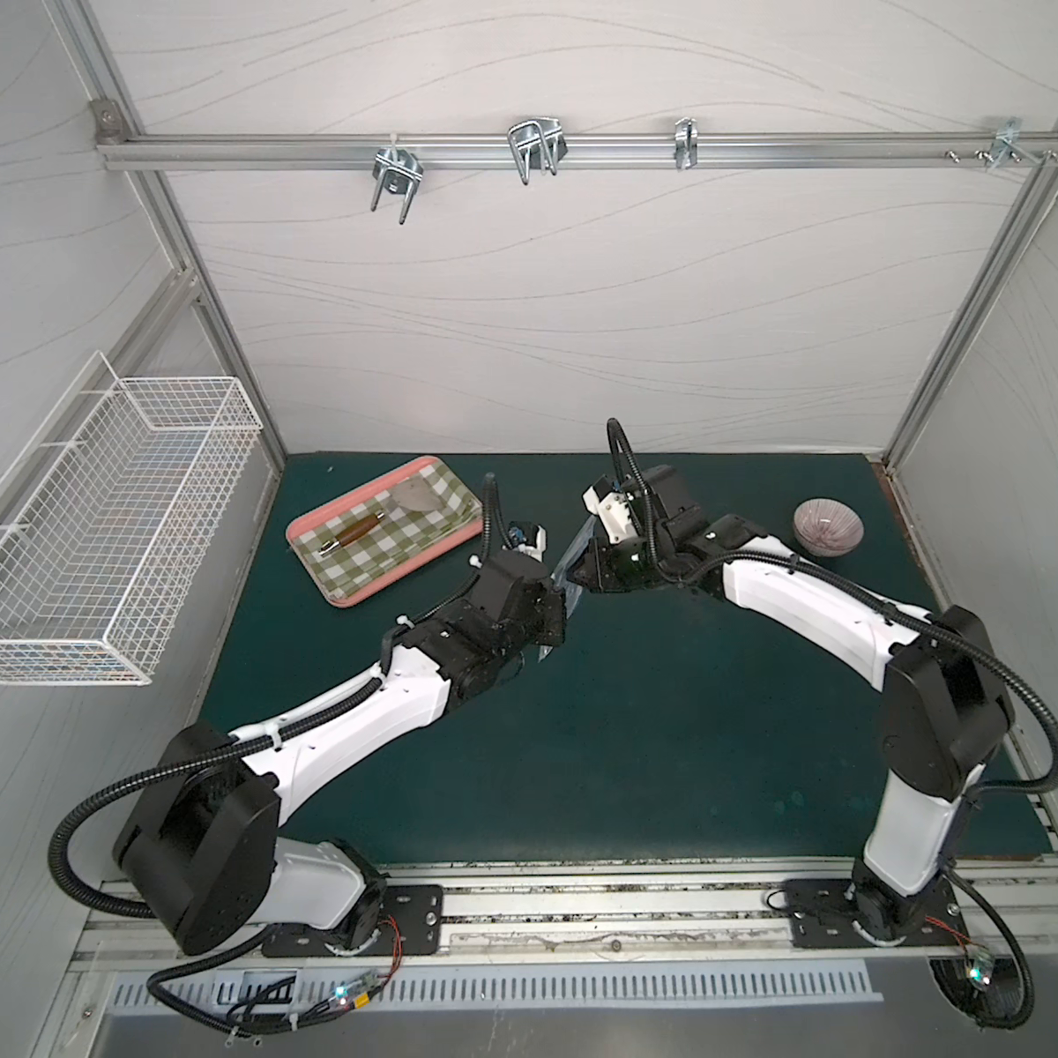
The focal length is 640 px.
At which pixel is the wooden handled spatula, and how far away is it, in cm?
(413, 492), 115.7 cm
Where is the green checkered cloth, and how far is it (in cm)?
(400, 521), 113.2 cm
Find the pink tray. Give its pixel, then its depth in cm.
(353, 546), 109.3 cm
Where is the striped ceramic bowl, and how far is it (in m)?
(826, 527), 1.116 m
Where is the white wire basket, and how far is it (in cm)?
(136, 478), 77.0 cm
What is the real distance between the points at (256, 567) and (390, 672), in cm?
64.2
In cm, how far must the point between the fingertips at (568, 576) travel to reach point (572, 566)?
2.7
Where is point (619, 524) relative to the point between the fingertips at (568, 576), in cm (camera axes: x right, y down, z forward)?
6.5, -7.0, -4.9
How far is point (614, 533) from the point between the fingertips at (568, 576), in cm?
11.0
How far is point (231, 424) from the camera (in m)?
0.750
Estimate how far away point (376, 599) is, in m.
1.028
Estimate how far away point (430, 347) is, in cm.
106.6
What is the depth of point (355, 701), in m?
0.506
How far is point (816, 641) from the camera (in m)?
0.580
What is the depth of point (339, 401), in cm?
116.4
